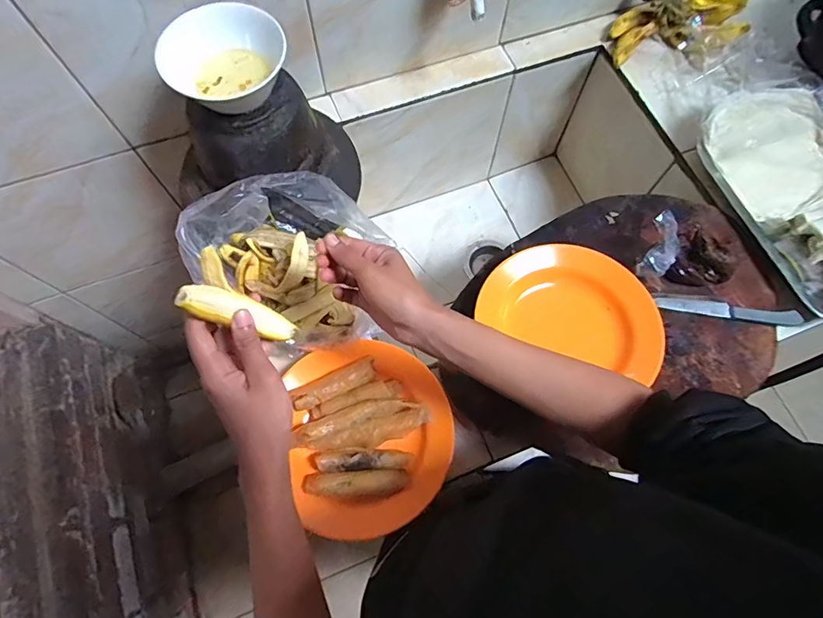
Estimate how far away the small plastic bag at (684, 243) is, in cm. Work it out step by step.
Edge pixels: (649, 248), (729, 278)
Actual span ≈ 10.6 cm
Span in pixels = √((729 − 649)² + (278 − 248)²) = 85 px
Focal length ≈ 470 px
Distance = focal length × actual span ÷ span in pixels = 470 × 10.6 ÷ 85 = 58.6 cm
